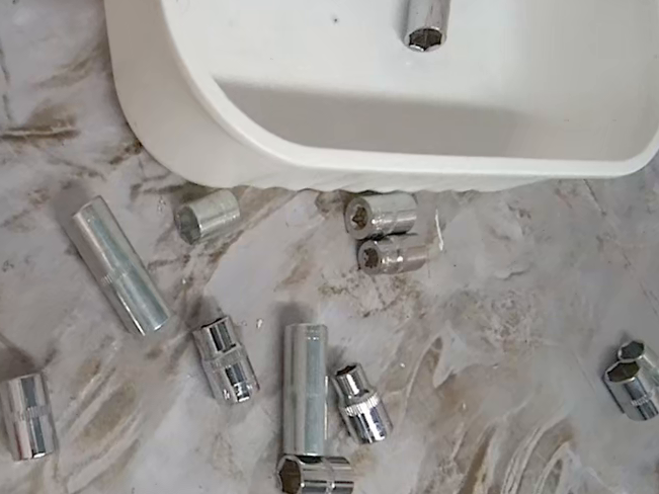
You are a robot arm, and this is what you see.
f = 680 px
| more remote of the spot at (x=598, y=292) and the spot at (x=208, y=222) | The spot at (x=598, y=292) |
| lens-to-spot at (x=528, y=241) distance | 0.381 meters |
| sensor-to-spot at (x=513, y=195) distance | 0.380 meters |
